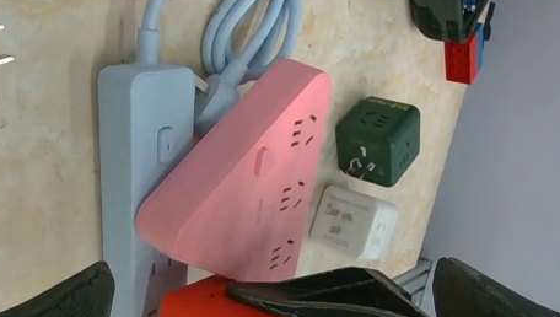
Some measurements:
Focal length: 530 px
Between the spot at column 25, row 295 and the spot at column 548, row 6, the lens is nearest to the spot at column 25, row 295.
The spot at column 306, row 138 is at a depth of 0.31 m.
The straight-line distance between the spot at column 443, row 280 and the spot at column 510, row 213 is 0.71 m.
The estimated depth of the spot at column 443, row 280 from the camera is 0.14 m.
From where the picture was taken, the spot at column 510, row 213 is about 0.78 m away.
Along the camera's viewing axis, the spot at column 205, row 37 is 0.32 m out.
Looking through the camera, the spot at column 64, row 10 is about 0.24 m away.
